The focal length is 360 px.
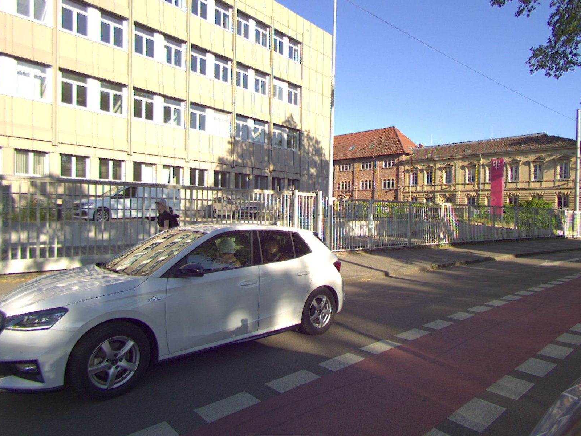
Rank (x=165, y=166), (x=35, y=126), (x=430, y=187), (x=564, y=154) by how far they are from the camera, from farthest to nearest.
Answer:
1. (x=430, y=187)
2. (x=564, y=154)
3. (x=165, y=166)
4. (x=35, y=126)

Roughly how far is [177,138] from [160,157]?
2.21 meters

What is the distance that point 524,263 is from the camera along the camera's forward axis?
1220 centimetres

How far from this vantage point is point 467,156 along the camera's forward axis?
178 ft

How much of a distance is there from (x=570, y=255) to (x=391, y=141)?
5234 centimetres

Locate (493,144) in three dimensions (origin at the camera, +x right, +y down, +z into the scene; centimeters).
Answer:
(3012, -1055, 5397)

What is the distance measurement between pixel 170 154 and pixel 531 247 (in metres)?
24.3

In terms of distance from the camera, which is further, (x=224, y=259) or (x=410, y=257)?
(x=410, y=257)

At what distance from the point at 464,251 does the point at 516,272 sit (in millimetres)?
4492

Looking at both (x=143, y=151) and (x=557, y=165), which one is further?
(x=557, y=165)

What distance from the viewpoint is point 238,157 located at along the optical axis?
109 ft

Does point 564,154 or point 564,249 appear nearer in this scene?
point 564,249

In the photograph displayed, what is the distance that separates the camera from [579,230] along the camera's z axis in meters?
26.4

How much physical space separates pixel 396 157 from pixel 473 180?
13092 mm

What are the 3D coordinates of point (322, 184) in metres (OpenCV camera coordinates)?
(3.74, -3.77, 42.25)

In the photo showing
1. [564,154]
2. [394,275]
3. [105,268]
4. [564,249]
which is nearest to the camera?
[105,268]

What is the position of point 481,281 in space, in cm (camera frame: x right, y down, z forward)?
(448, 143, 855)

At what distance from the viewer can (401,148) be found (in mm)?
61592

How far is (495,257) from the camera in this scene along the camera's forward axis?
13659 mm

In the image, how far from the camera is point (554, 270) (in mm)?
10390

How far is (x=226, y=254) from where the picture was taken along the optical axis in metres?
4.15

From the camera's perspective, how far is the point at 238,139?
3328cm

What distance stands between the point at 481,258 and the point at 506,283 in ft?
17.0
